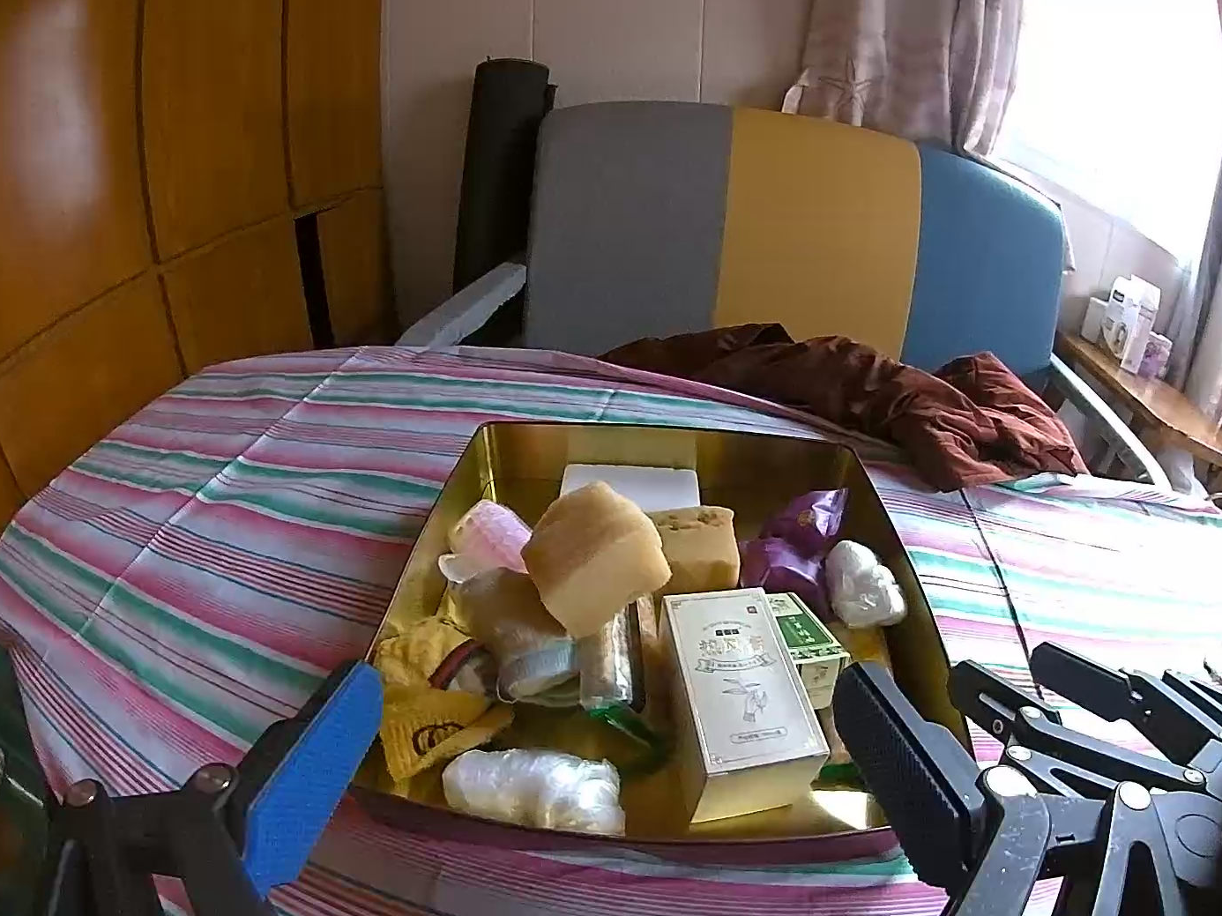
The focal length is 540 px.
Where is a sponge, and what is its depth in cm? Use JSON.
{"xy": [592, 553], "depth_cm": 22.1}
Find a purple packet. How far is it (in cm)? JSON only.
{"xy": [812, 520], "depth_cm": 32.2}
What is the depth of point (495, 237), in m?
1.070
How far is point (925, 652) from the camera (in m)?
0.245
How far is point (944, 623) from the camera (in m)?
0.307
